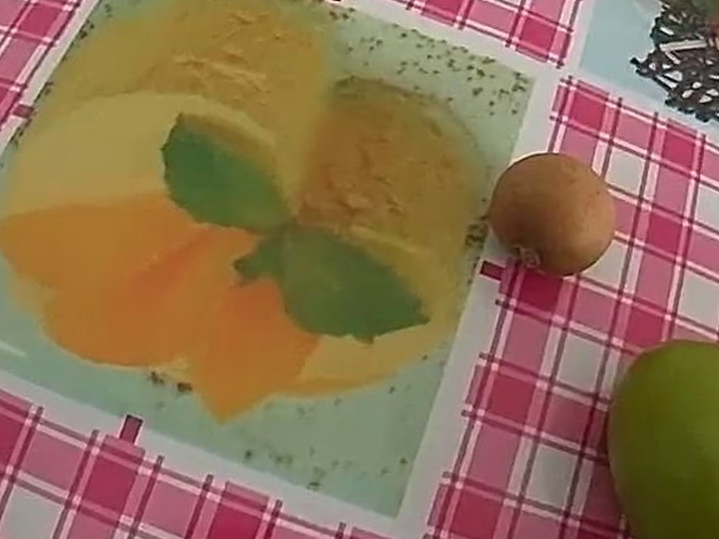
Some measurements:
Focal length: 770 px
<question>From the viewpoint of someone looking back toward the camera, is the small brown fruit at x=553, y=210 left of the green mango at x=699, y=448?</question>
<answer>no</answer>
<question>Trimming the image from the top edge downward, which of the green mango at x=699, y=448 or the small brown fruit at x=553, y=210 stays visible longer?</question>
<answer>the green mango</answer>
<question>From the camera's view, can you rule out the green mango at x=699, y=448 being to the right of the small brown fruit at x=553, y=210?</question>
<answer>no</answer>
